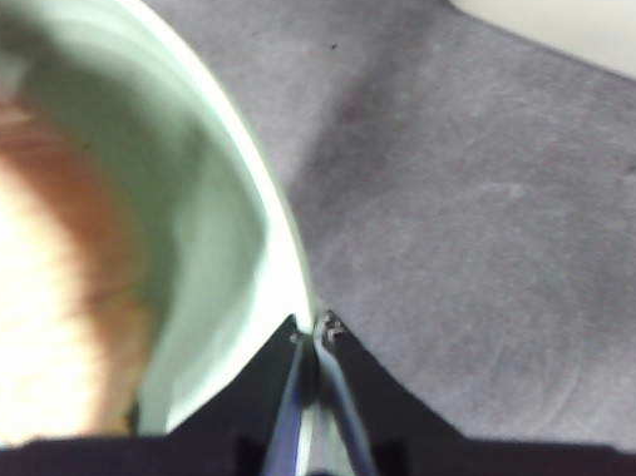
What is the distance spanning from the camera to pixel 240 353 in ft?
0.515

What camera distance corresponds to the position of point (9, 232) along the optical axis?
15.5 centimetres

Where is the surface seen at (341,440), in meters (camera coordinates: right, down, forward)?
(0.004, 0.034, 0.095)

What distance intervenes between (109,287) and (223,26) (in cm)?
29.3

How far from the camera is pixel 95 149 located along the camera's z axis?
0.561ft

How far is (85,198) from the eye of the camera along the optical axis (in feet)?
0.530

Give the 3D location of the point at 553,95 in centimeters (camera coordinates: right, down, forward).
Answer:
(12.4, -7.5, 29.7)

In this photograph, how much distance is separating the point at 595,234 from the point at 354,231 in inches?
4.80

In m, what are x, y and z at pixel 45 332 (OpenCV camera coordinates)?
(-0.078, 0.027, 0.163)

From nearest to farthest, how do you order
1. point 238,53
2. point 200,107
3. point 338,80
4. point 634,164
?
point 200,107
point 634,164
point 338,80
point 238,53

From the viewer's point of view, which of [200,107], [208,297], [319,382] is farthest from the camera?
[208,297]

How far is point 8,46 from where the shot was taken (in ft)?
0.534

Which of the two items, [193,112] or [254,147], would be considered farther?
[193,112]

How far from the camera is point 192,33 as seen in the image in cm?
41.5

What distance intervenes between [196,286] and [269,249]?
0.035 metres

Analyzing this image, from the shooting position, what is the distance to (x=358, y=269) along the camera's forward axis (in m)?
0.314

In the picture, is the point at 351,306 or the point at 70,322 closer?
the point at 70,322

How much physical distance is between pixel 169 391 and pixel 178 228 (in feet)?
0.162

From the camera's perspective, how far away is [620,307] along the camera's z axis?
26.4 centimetres

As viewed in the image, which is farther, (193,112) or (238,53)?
(238,53)

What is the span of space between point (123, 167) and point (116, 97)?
0.021 metres

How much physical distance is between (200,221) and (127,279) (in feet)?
0.096

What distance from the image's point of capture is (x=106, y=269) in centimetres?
16.3
